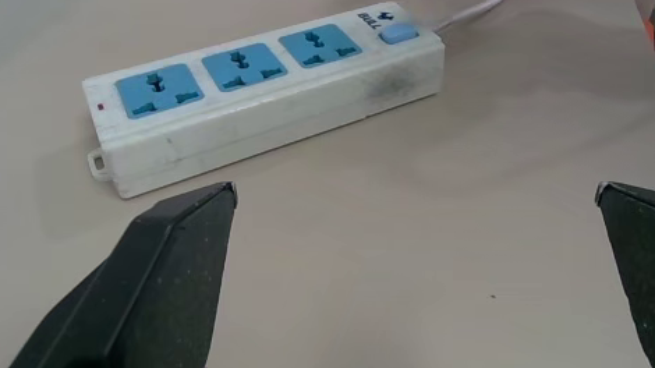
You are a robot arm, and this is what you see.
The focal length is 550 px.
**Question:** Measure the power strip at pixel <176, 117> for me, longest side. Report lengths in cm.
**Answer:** 17.4 centimetres

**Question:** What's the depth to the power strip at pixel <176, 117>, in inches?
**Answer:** 9.6 inches

